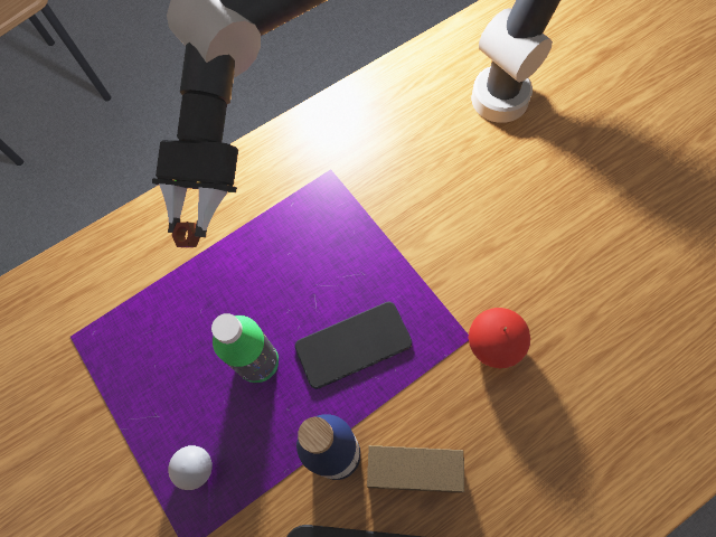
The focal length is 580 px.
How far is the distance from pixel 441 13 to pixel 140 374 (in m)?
1.903

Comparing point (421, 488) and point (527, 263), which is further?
point (527, 263)

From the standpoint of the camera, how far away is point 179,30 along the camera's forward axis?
590 mm

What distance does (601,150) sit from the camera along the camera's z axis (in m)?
0.866

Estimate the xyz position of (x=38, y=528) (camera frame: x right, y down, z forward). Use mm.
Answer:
(-390, 318, 706)

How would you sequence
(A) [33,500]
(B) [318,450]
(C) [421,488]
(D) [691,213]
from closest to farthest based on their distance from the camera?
(B) [318,450] → (C) [421,488] → (A) [33,500] → (D) [691,213]

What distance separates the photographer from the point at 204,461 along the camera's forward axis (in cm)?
68.7

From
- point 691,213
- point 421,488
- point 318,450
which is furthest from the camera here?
point 691,213

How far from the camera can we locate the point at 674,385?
73.2cm

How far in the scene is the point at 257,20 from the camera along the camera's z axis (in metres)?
0.585

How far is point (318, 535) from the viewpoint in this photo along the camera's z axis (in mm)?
679

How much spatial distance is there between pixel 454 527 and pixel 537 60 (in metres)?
0.616

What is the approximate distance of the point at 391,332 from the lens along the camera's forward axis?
0.767 m

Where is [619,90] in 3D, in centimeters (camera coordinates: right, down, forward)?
(40.9, -27.9, 90.5)

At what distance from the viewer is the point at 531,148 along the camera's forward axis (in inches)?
34.37

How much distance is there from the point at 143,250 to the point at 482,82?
56.5cm

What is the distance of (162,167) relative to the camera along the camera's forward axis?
609 mm

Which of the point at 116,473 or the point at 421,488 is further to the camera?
the point at 116,473

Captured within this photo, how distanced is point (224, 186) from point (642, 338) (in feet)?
1.853

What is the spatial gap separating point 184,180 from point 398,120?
1.356ft

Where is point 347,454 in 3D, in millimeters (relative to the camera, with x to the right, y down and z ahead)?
(-11, 186, 576)

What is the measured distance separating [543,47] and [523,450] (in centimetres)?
52.5

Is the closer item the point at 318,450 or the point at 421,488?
the point at 318,450
